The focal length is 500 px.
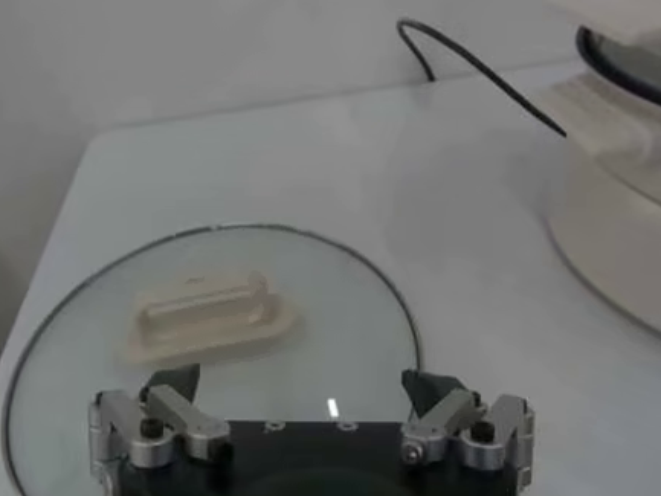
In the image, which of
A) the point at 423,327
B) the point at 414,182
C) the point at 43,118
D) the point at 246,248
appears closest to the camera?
the point at 423,327

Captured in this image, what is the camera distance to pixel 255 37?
57.8cm

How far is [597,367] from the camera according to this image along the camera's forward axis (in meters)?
0.32

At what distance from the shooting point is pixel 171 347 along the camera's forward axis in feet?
0.99

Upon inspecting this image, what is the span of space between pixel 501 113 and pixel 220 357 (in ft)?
1.39

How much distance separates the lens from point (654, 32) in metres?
0.24

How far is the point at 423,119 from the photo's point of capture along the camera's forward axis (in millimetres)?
575

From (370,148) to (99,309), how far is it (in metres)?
0.31

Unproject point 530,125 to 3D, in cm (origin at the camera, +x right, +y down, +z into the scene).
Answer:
(20.7, -12.8, 55.2)

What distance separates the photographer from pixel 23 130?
0.56 metres

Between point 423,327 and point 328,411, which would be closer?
point 328,411

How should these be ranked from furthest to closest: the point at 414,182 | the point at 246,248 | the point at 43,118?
the point at 43,118 → the point at 414,182 → the point at 246,248

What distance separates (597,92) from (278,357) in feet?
0.81

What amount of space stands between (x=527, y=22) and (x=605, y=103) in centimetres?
41.5

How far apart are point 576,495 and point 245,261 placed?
0.851 feet

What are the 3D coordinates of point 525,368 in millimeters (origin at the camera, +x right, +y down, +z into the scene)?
(117, 73, 317)

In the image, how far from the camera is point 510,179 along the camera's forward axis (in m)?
0.48

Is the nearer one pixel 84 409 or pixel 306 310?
pixel 84 409

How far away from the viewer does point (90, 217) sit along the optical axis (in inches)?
18.08

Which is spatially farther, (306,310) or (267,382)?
(306,310)

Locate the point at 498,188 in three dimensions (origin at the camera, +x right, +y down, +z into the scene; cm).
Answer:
(14.8, -5.3, 46.6)

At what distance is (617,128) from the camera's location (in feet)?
0.93

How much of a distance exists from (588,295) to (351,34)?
403 mm
